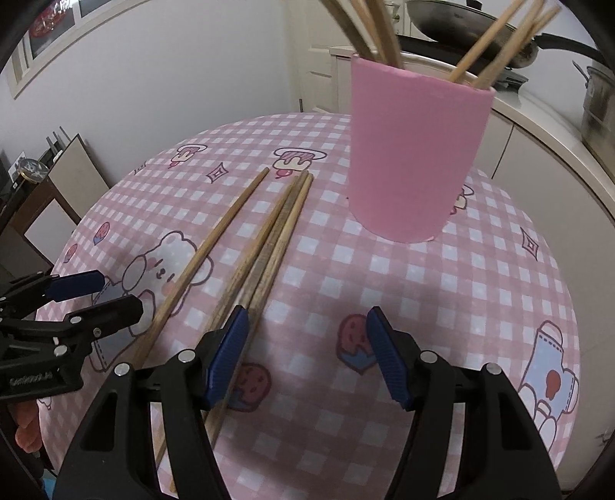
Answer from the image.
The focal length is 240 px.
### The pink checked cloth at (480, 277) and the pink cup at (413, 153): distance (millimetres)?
about 97 millimetres

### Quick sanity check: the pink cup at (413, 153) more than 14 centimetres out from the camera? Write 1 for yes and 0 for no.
0

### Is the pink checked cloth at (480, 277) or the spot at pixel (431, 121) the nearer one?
the spot at pixel (431, 121)

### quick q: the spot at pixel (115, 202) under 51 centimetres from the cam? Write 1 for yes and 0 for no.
1

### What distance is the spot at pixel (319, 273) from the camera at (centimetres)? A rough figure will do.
about 14 centimetres

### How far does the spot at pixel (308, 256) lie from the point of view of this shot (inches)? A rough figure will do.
about 6 inches

